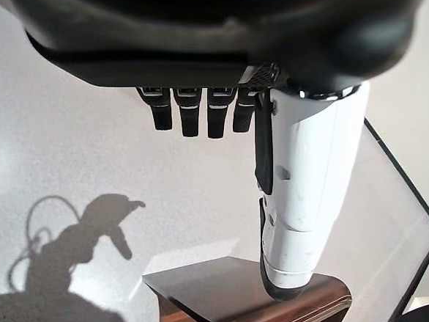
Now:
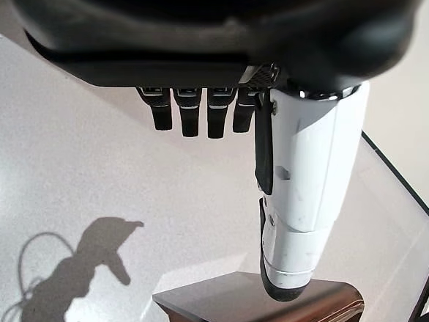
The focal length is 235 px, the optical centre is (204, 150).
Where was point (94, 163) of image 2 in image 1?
[87, 142]
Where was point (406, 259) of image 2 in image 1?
[398, 250]
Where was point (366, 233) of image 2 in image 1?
[360, 224]
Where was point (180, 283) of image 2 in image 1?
[170, 266]
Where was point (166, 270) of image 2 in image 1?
[157, 252]
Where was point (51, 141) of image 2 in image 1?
[42, 117]
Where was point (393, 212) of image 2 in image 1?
[389, 204]
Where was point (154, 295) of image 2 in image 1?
[143, 276]
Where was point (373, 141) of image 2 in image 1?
[376, 131]
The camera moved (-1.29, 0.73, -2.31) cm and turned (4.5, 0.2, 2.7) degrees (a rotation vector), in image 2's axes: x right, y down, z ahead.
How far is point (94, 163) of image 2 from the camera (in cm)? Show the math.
Same point in image 1: (87, 142)
Lens distortion: small
Corrected for the turn = (87, 142) rotated by (-4.5, -0.2, -2.7) degrees = (86, 166)
Disparity in x = 86 - 94 = -8 px, too small to triangulate
Depth by eye ~ 68.3 cm
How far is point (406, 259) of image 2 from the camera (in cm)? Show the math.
Same point in image 1: (398, 250)
Lens distortion: small
Corrected for the turn = (398, 250) rotated by (-4.5, -0.2, -2.7) degrees = (409, 263)
Disparity in y = 263 - 259 = 4 px, too small to triangulate
Depth by eye ~ 107.3 cm
